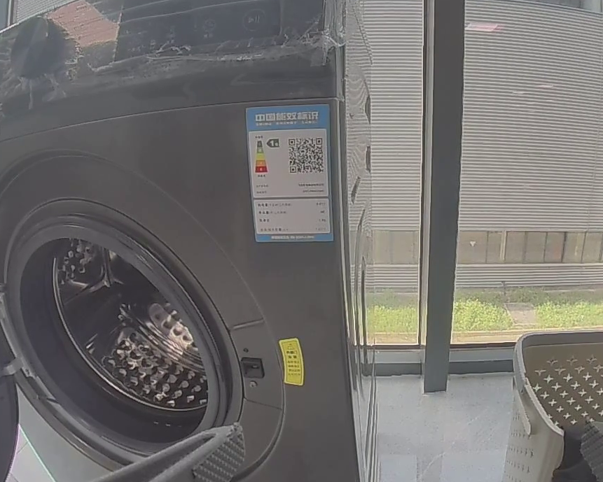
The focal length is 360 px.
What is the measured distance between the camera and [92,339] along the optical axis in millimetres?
522

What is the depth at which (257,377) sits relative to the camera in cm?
37.4

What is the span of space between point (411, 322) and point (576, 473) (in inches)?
25.96

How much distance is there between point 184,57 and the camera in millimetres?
279

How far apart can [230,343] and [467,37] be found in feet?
2.70

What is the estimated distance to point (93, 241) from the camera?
14.62 inches

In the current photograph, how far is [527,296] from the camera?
869 millimetres

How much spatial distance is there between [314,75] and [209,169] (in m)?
0.12

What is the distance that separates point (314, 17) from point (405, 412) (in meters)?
0.94

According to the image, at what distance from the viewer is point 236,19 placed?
26.3 cm

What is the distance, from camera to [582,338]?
0.49 metres

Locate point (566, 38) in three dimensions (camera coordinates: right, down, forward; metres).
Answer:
(0.616, -0.518, 0.664)

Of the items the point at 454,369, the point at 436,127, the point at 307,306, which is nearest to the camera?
the point at 307,306

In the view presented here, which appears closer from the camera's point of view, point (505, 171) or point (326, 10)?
point (326, 10)

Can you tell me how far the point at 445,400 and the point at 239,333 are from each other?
0.79m

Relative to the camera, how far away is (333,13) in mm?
252

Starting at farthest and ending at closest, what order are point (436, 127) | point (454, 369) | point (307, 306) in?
point (454, 369) > point (436, 127) > point (307, 306)

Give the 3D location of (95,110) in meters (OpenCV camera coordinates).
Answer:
(-0.195, -0.118, 0.320)

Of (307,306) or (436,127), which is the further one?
(436,127)

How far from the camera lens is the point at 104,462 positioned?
500 mm

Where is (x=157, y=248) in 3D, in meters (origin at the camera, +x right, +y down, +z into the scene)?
(-0.141, 0.007, 0.358)

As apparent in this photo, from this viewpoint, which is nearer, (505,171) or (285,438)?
(285,438)

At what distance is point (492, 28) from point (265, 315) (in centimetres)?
83.6
